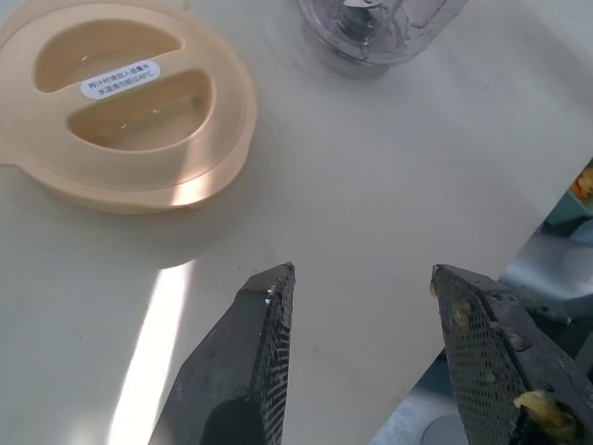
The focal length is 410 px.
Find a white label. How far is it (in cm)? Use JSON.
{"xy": [133, 76], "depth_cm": 19.7}
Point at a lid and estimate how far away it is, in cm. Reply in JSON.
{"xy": [128, 112], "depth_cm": 20.0}
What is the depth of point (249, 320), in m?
0.07
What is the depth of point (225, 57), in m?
0.23
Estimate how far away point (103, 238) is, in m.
0.18
